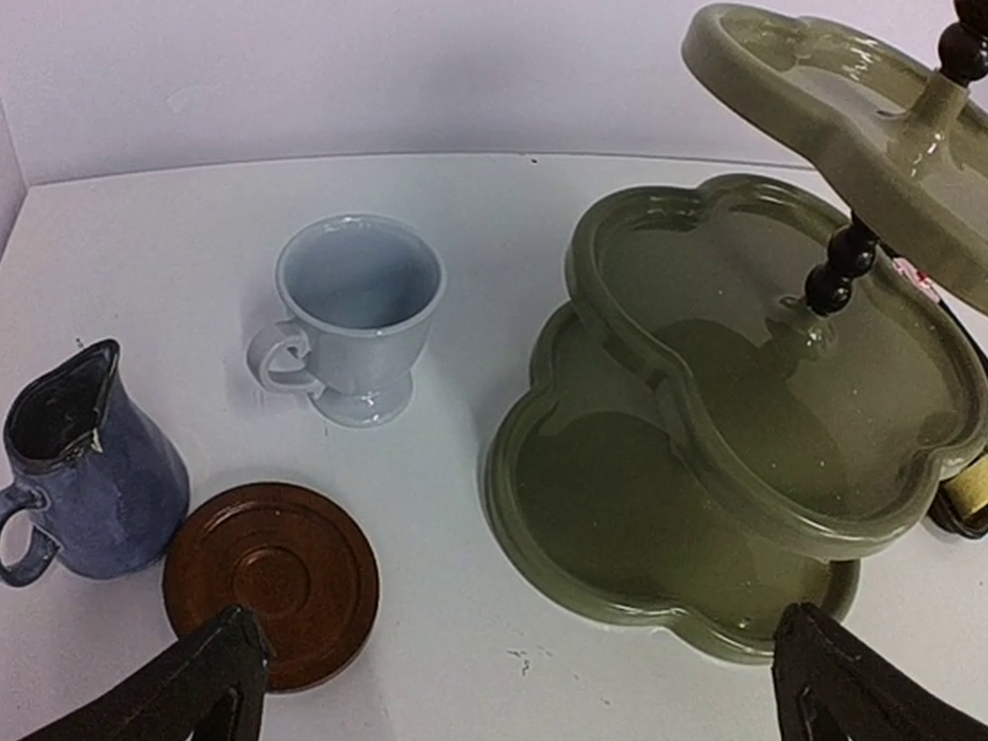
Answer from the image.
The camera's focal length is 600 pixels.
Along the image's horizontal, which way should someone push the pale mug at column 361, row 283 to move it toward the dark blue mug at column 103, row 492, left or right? left
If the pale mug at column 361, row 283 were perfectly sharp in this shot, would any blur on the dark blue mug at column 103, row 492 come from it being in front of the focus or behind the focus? in front of the focus
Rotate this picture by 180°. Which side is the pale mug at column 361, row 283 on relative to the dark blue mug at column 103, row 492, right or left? left
